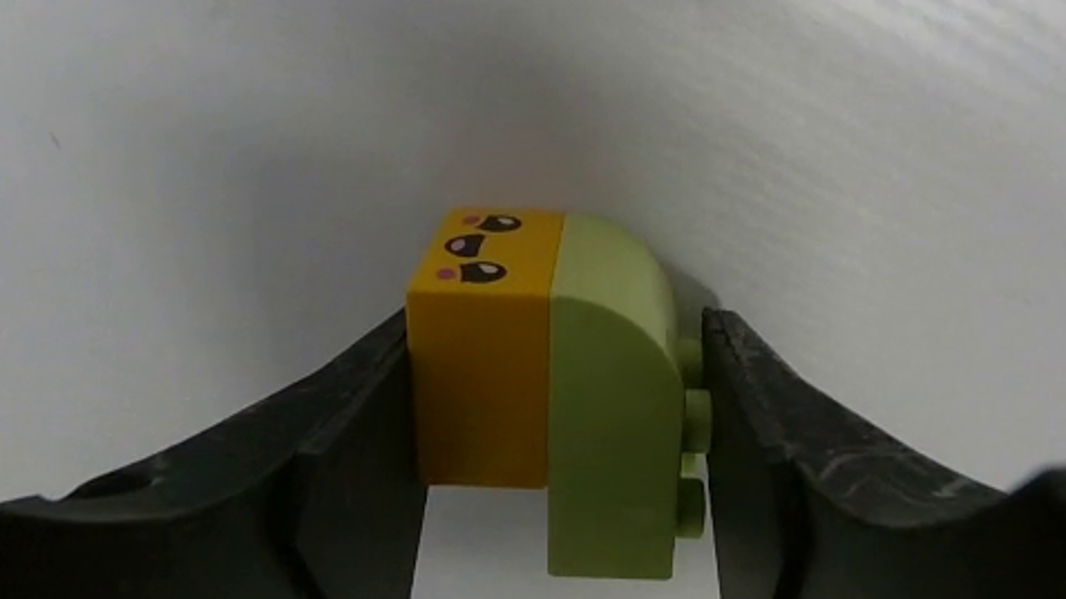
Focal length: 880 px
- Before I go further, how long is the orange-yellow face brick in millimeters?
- 42 millimeters
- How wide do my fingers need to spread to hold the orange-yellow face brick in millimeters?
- 19 millimeters
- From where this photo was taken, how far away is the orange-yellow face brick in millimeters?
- 117 millimeters
